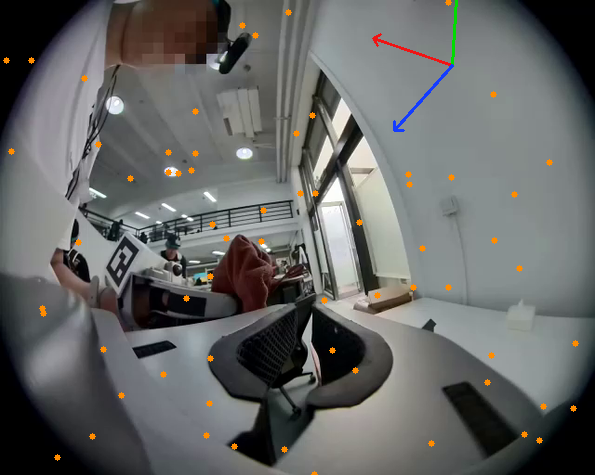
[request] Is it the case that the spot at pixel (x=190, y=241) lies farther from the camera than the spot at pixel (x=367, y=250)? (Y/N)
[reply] Y
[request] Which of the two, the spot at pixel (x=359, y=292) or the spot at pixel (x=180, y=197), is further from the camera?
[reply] The spot at pixel (x=180, y=197)
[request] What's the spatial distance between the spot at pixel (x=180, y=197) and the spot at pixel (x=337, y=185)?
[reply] 6.13 metres
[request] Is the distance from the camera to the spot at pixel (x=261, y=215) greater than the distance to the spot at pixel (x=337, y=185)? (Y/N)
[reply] Y
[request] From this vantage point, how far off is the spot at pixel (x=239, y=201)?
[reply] 5.10 metres
